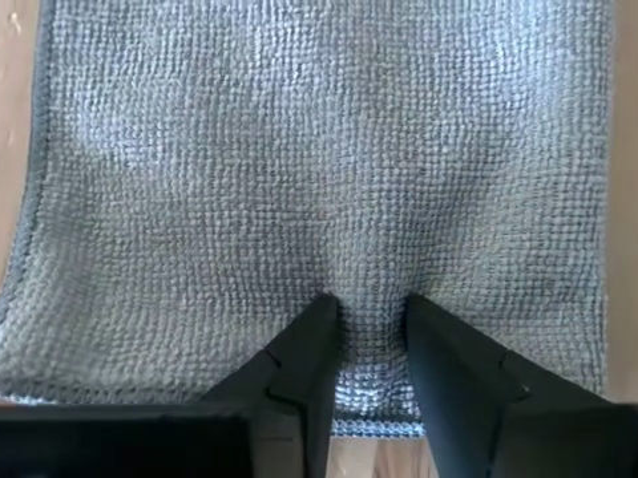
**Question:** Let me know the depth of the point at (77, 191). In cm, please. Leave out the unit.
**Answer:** 10.7

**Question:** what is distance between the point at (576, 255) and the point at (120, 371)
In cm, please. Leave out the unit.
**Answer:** 10.8

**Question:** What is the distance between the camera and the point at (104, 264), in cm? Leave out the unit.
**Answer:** 10.6

